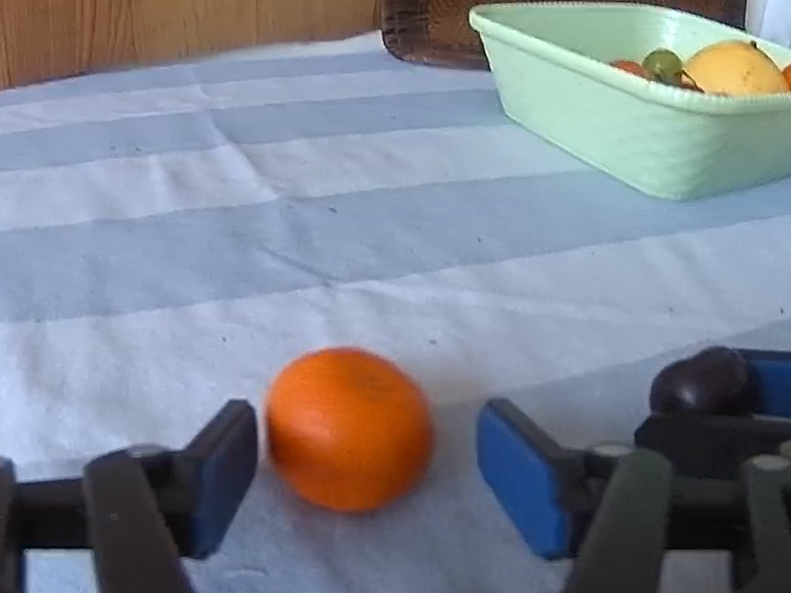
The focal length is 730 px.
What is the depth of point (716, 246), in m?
0.27
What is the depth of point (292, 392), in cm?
14.4
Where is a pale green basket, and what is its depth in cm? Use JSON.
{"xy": [670, 143], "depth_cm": 27.9}
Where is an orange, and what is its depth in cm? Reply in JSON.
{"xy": [347, 419], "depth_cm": 13.8}
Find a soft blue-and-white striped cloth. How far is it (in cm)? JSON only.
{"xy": [50, 278], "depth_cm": 23.0}
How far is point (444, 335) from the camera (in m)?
0.21
